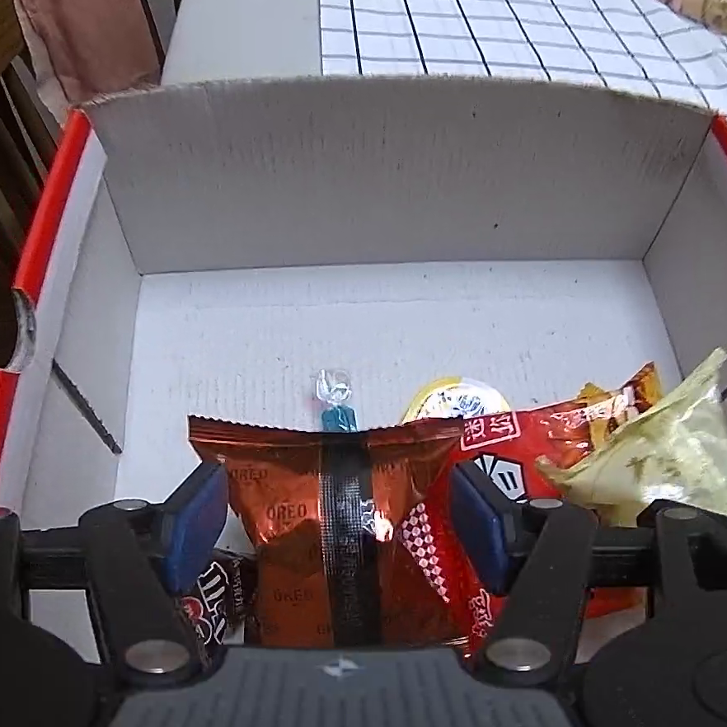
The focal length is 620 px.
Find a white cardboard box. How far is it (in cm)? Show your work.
Position in the image: (228, 240)
Opposite edges: (349, 78), (403, 408)
Apparent size = √((403 − 349)² + (408 − 78)²) = 334 px
Physical size ≈ 13.8 cm
Distance from the camera = focal length × physical size / apparent size = 620 × 13.8 / 334 = 25.6 cm
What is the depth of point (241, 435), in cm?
17.7
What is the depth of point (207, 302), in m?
0.290
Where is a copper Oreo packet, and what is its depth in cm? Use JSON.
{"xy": [320, 504], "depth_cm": 16.6}
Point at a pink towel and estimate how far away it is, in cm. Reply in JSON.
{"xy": [86, 28], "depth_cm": 56.4}
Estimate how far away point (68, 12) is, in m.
0.537
